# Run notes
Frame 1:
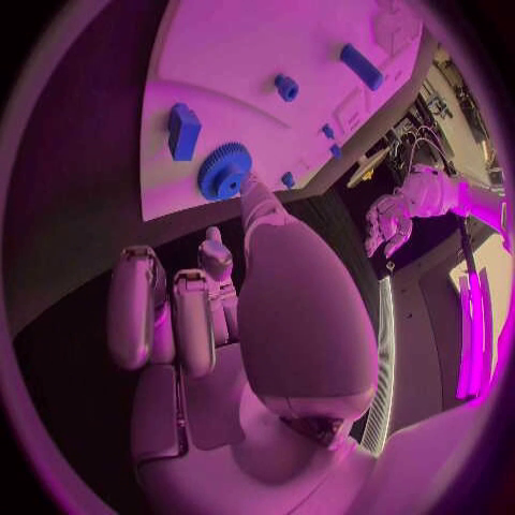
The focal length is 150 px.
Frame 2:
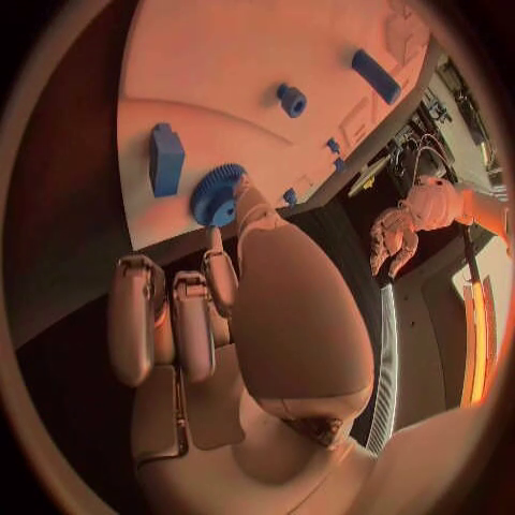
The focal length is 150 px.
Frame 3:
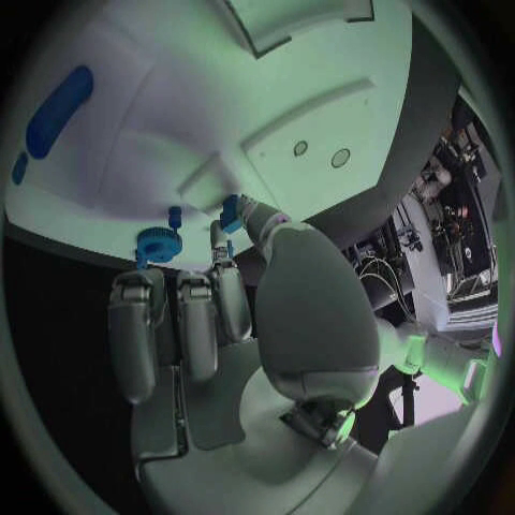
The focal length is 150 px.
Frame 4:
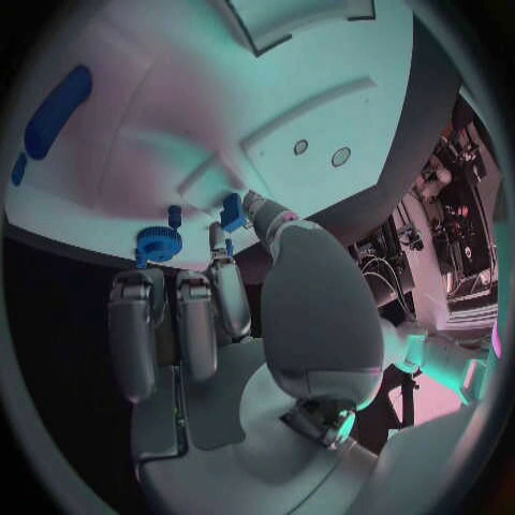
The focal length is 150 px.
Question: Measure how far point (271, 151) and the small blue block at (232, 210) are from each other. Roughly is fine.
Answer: 5 cm

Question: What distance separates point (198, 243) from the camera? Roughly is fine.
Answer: 21 cm

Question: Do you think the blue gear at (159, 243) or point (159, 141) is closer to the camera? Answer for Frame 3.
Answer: point (159, 141)

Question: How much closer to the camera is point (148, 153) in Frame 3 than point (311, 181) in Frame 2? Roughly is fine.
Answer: 19 cm

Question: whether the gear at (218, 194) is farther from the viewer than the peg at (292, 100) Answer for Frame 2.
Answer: yes

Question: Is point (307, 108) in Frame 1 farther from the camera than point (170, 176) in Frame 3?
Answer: yes

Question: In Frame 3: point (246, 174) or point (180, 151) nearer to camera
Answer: point (180, 151)

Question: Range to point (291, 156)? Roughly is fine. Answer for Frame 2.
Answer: 16 cm

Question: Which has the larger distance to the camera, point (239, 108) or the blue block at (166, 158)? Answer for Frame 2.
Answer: point (239, 108)

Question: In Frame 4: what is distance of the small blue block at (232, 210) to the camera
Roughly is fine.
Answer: 13 cm

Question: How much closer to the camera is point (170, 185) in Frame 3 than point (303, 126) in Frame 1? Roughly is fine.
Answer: 4 cm

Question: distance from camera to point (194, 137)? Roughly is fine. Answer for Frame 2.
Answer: 7 cm

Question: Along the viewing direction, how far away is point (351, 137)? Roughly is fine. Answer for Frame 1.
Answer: 26 cm

